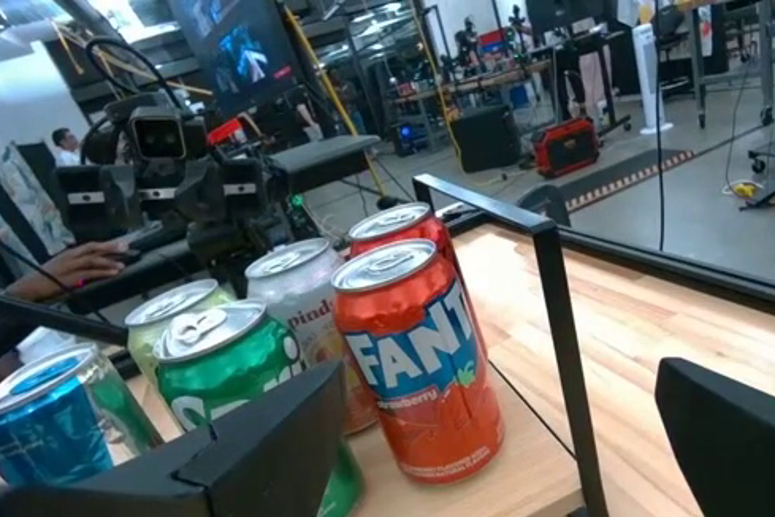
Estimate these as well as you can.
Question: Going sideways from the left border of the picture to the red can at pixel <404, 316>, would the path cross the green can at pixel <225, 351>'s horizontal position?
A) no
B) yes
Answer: B

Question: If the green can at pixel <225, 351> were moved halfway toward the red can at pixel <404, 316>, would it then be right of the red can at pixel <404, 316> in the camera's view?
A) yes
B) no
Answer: B

